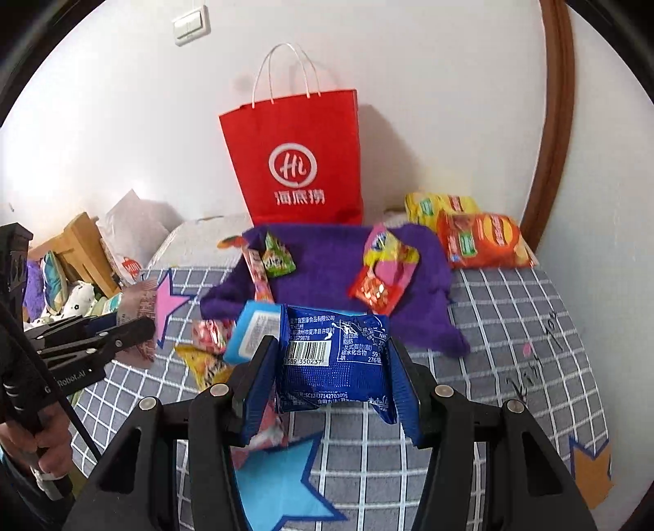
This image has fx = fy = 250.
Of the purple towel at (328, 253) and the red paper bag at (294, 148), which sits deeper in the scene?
purple towel
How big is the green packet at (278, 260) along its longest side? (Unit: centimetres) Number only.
7.5
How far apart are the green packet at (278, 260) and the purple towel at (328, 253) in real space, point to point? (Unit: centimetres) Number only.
9.4
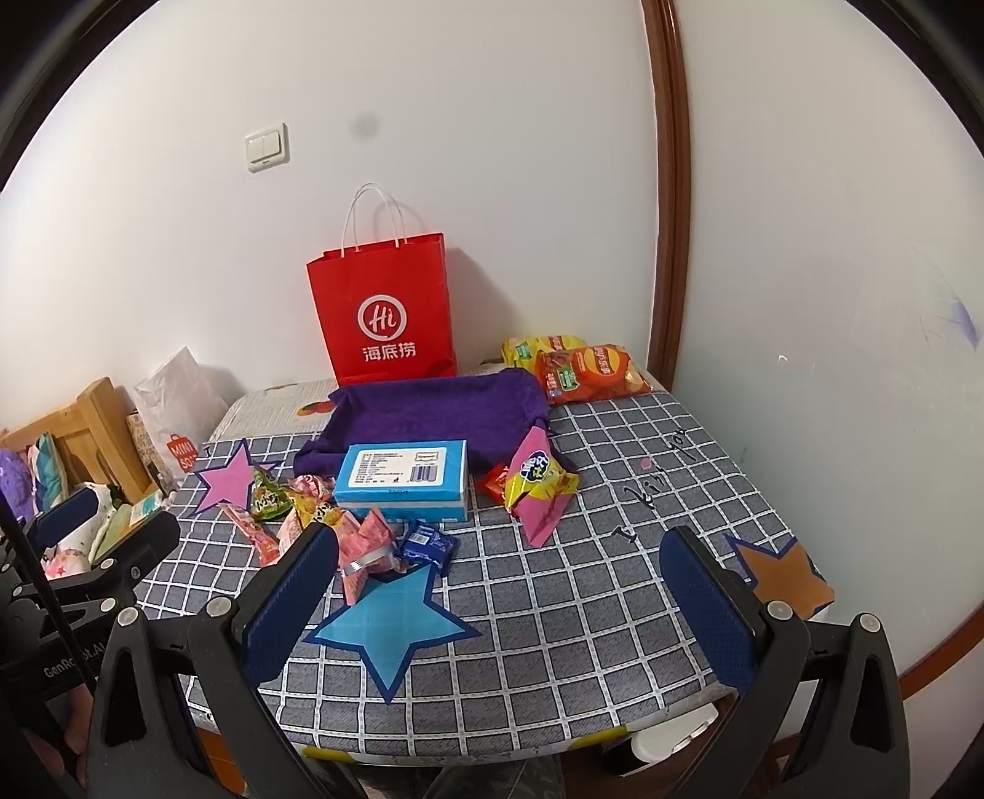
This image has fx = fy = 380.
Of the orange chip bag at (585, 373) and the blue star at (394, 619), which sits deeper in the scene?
orange chip bag
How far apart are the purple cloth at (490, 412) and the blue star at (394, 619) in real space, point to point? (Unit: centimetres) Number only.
37.5
